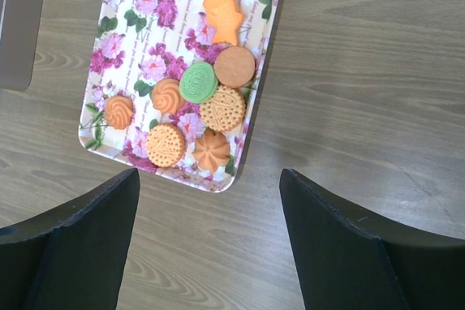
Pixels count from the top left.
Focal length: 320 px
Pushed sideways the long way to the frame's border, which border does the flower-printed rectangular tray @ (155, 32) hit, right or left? Right.
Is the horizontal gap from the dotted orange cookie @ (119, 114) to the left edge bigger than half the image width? No.
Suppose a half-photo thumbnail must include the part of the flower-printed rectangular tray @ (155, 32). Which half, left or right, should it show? Left.
